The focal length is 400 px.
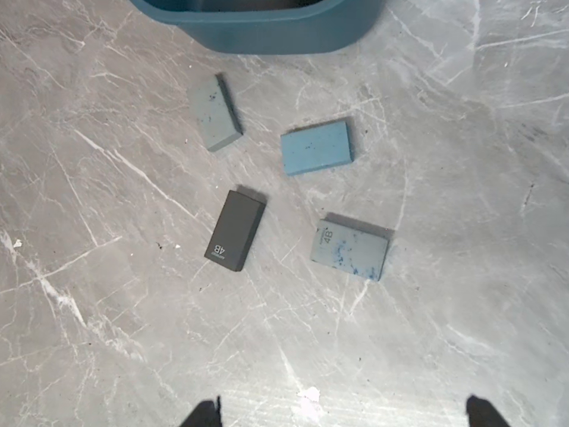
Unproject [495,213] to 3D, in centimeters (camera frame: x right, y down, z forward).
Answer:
(12.5, 0.0, 22.1)

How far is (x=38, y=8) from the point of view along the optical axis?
1.183 ft

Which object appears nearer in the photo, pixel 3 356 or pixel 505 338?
pixel 505 338

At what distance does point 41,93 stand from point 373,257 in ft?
0.96

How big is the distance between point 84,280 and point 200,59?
6.72 inches

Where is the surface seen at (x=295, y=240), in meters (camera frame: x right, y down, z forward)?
(0.009, 0.016, 0.263)

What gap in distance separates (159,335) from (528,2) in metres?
0.31

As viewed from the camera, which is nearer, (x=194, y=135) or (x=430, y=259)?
(x=430, y=259)

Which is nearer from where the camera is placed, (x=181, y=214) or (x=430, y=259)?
(x=430, y=259)

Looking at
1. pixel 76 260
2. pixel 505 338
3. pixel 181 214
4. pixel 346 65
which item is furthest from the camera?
pixel 76 260

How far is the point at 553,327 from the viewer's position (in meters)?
0.20

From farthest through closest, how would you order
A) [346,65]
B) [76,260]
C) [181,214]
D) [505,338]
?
[76,260]
[181,214]
[346,65]
[505,338]

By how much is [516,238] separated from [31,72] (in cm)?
38.3

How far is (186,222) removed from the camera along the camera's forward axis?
0.956 ft

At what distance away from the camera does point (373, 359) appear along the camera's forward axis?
0.24 metres

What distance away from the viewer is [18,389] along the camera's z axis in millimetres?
325

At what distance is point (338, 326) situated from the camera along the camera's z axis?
0.25 m

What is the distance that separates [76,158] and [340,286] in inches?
8.76

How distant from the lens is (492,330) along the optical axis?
0.710 ft

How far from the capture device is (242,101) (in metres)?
0.29

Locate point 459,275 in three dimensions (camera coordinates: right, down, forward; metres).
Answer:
(0.104, 0.034, 0.225)

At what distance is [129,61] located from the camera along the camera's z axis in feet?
1.06

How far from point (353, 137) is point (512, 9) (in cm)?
12.5
